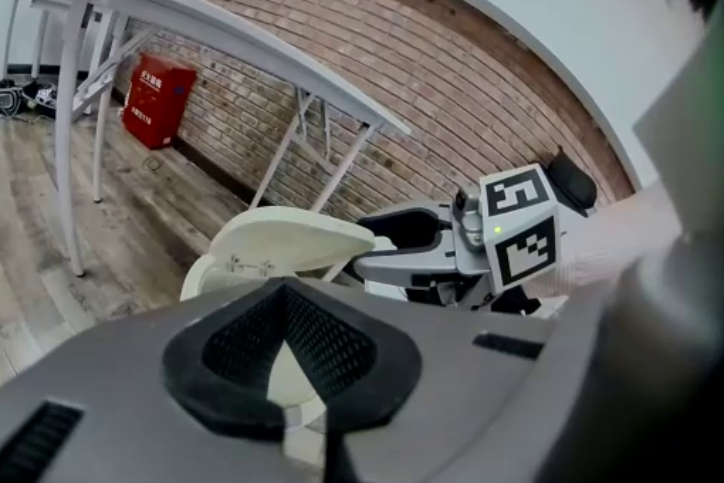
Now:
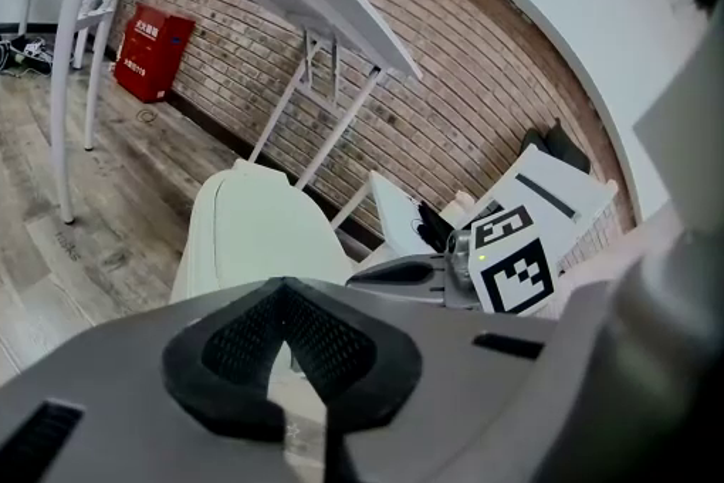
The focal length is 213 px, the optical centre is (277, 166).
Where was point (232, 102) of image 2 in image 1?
[233, 149]
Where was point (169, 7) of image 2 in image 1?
[172, 57]
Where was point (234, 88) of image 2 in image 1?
[235, 136]
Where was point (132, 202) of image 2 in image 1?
[138, 255]
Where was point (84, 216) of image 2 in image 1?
[93, 269]
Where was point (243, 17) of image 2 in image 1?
[240, 67]
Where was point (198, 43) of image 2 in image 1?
[200, 92]
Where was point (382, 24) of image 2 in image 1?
[360, 97]
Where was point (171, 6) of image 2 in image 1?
[173, 55]
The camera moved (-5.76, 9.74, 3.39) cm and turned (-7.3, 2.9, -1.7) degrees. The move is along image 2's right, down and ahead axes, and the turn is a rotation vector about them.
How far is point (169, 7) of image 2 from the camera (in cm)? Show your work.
In image 1: (172, 57)
Lens distortion: too large to triangulate
Depth by eye ≈ 109.6 cm
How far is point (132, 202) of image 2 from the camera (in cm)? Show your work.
In image 1: (138, 255)
Lens distortion: too large to triangulate
Depth by eye ≈ 61.8 cm
